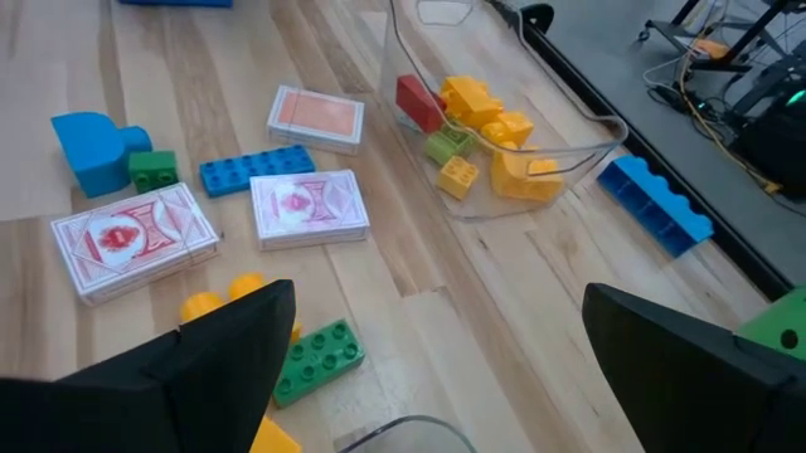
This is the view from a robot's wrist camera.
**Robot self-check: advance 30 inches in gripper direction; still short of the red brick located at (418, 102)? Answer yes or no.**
No.

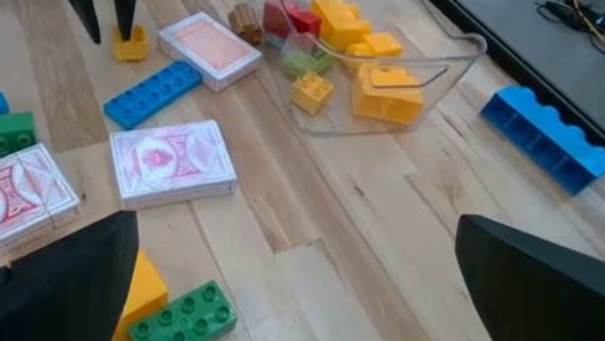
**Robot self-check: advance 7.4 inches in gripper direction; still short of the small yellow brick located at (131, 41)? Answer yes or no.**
Yes.

